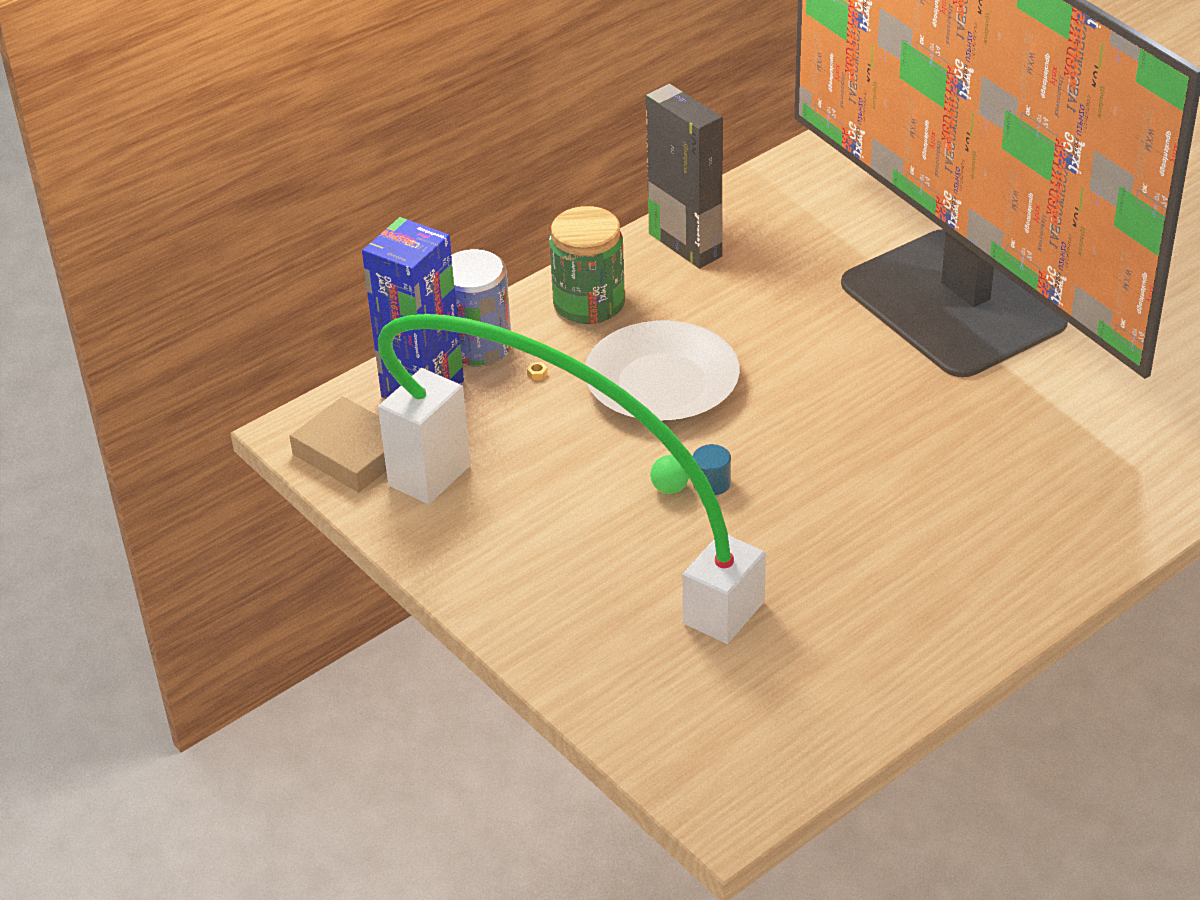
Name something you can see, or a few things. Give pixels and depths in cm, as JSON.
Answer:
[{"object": "plate", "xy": [666, 367], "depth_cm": 238.9}, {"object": "box", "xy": [684, 175], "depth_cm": 245.8}]

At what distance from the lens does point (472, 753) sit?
10.031ft

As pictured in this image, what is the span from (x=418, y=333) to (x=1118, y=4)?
1185 millimetres

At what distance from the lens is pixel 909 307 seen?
2.442m

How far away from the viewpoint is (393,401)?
2.196 metres

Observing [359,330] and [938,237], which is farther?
[359,330]

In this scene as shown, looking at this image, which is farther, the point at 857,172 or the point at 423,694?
the point at 423,694

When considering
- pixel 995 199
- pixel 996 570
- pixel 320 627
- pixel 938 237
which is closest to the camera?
pixel 996 570

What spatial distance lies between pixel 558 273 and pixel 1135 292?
626 millimetres

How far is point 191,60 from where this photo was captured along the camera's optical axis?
2477mm

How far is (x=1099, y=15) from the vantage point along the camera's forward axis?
2.054 metres

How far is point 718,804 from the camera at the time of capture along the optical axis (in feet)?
6.388

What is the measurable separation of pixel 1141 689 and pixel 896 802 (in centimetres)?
41.1

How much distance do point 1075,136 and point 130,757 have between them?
1626mm

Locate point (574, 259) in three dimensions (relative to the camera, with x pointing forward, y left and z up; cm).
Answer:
(239.2, 2.8, 20.7)

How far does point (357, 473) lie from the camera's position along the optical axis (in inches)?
88.41

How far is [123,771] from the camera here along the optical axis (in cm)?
305.5

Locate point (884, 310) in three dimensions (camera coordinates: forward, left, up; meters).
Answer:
(2.440, -0.315, 0.155)
